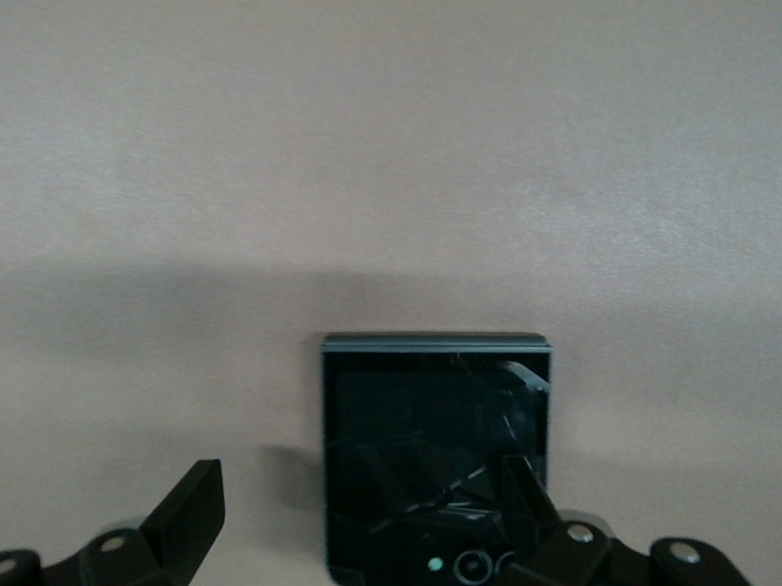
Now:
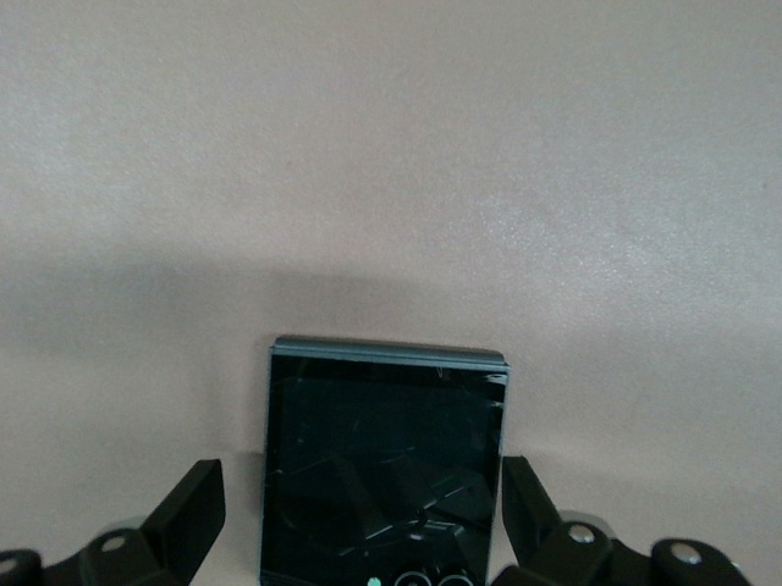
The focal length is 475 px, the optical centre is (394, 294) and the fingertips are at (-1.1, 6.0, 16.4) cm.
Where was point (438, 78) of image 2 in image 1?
[459, 72]
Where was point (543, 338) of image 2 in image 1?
[581, 318]
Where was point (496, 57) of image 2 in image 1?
[515, 47]
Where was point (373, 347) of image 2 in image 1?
[418, 338]
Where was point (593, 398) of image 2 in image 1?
[635, 373]
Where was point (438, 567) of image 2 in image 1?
[494, 545]
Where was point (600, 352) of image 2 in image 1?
[639, 327]
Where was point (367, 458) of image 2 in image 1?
[421, 444]
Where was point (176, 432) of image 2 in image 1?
[234, 431]
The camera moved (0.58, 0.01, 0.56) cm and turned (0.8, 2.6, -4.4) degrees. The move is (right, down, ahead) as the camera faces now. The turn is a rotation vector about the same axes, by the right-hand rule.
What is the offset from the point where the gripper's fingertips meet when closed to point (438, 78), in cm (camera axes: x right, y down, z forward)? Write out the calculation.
Same point in image 1: (459, 72)
Lens distortion: small, but the point shifts too little to triangulate reliably
Estimated depth ~ 14.9 cm
Right of the camera = (x - centre x) * depth / focal length = (438 - 394) * 14.9 / 475 = 1.4 cm
Down from the camera = (y - centre y) * depth / focal length = (78 - 294) * 14.9 / 475 = -6.8 cm
Offset = (right, down, depth) - fingertips = (1.4, -6.8, 14.9) - (-1.1, 6.0, 16.4) = (2.5, -12.8, -1.5) cm
Between the fingers? no
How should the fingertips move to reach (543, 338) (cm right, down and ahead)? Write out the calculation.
Same point in image 1: (581, 318)
Lens distortion: small, but the point shifts too little to triangulate reliably
Estimated depth ~ 15.4 cm
Right of the camera = (x - centre x) * depth / focal length = (543 - 394) * 15.4 / 475 = 4.8 cm
Down from the camera = (y - centre y) * depth / focal length = (338 - 294) * 15.4 / 475 = 1.4 cm
Offset = (right, down, depth) - fingertips = (4.8, 1.4, 15.4) - (-1.1, 6.0, 16.4) = (5.9, -4.6, -1.0) cm
Between the fingers? no
